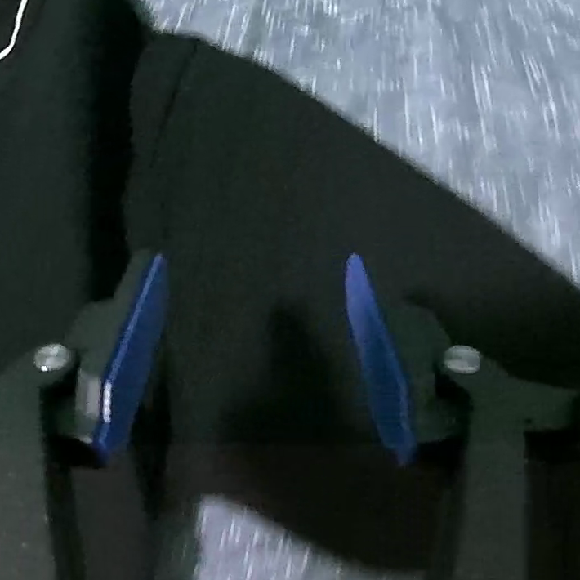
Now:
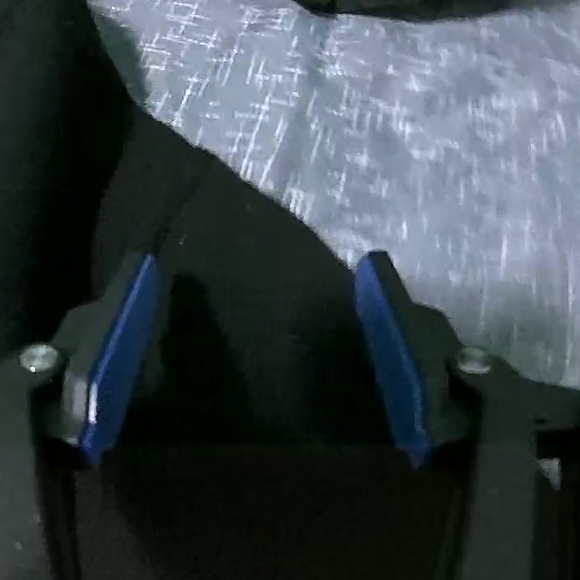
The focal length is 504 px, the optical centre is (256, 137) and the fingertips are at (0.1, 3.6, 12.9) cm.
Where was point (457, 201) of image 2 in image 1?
[375, 41]
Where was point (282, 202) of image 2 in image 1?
[252, 60]
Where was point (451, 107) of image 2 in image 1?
out of view
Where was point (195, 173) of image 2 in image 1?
[191, 52]
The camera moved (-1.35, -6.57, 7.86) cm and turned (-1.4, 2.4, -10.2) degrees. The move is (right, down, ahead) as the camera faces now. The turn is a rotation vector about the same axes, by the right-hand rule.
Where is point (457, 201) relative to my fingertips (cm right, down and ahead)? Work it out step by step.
In image 1: (375, 41)
Lens distortion: noticeable, but triangulation still works here
Without the rotation = (375, 41) rotated by (1.4, -2.4, 10.2) degrees = (370, 50)
Parallax in y = 50 − 201 = -151 px
Pixels from centre = 50 − 137 = -87 px
Depth = (focal length × move down − pixels from centre × move ahead) ÷ parallax = (504 × (-6.57) − (-87) × 7.86) ÷ (-151) = (-3311.28 − (-683.82)) ÷ (-151) = -2627.46 ÷ (-151) = 17.4 cm
Right of the camera ≈ 7.4 cm
Down from the camera ≈ 2.4 cm
Offset = (right, down, depth) − fingertips = (7.4, 2.4, 17.4) − (0.1, 3.6, 12.9) = (7.3, -1.2, 4.5) cm
If I closed now, would that point be between the fingertips? no
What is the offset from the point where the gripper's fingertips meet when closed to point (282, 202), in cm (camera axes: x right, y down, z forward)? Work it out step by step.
In image 1: (252, 60)
Lens distortion: small
Without the rotation = (252, 60) rotated by (1.4, -2.4, 10.2) degrees = (246, 46)
Parallax in y = 46 − 202 = -156 px
Pixels from centre = 46 − 137 = -91 px
Depth = (focal length × move down − pixels from centre × move ahead) ÷ parallax = (504 × (-6.57) − (-91) × 7.86) ÷ (-156) = (-3311.28 − (-715.26)) ÷ (-156) = -2596.02 ÷ (-156) = 16.6 cm
Right of the camera = (x − centre x) × depth ÷ focal length = (282 − 256) × 16.6 ÷ 504 = 0.9 cm
Down from the camera = (y − centre y) × depth ÷ focal length = (202 − 137) × 16.6 ÷ 504 = 2.1 cm
Offset = (right, down, depth) − fingertips = (0.9, 2.1, 16.6) − (0.1, 3.6, 12.9) = (0.8, -1.5, 3.7) cm
If I closed now, would that point be between the fingertips? no
